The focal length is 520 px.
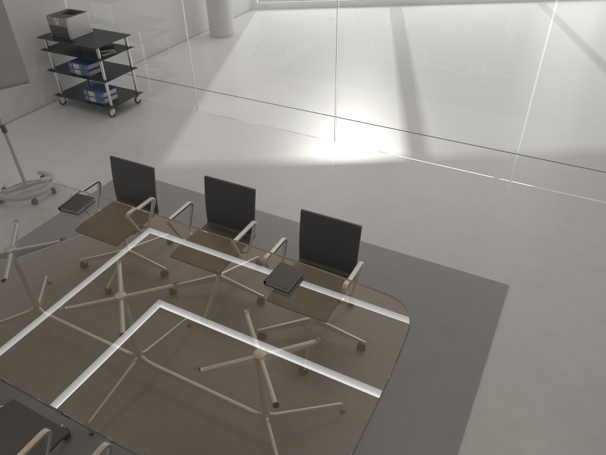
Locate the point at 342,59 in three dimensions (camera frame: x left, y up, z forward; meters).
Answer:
(-0.39, 1.68, 5.24)

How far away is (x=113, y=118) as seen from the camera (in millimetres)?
6397

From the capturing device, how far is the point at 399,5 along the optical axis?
15.4ft

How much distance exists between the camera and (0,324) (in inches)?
108

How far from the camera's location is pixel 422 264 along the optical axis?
163 inches

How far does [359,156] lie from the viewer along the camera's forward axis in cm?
556

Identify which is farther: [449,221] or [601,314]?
[449,221]

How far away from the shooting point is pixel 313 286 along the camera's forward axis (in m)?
2.93

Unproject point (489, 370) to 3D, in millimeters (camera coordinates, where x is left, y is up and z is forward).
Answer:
(-1184, -907, 3329)

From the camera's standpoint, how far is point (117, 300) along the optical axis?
286cm

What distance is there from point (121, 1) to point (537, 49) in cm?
461

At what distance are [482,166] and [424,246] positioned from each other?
136 cm

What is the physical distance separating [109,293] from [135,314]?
25cm

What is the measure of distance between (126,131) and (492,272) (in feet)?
14.2

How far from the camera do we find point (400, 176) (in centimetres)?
522

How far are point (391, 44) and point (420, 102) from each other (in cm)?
61

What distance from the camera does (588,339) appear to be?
11.6 ft

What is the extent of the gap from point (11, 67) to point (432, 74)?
3.71 meters

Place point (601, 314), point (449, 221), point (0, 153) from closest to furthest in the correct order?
1. point (601, 314)
2. point (449, 221)
3. point (0, 153)

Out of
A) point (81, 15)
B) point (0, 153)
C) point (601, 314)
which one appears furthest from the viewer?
point (81, 15)

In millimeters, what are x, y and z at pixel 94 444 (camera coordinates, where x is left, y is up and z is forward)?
(1179, -1225, 2965)

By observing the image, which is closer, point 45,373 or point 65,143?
point 45,373
